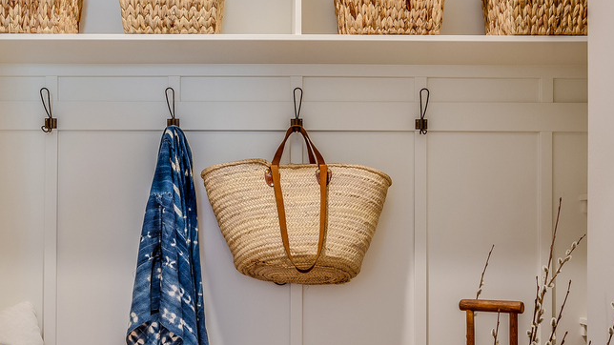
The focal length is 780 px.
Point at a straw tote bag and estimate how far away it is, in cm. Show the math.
Position in the image: (296, 215)
Edges: (212, 206), (378, 222)
Span in pixels = √((378 − 212)² + (222 − 206)²) = 167 px
Real span ≈ 45.9 cm
Depth = focal length × real span ÷ span in pixels = 780 × 45.9 ÷ 167 = 214.4 cm
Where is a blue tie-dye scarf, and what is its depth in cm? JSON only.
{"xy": [167, 315], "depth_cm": 223.4}
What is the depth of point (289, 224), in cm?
213.3
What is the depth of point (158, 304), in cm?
226.7
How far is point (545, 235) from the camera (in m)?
2.38
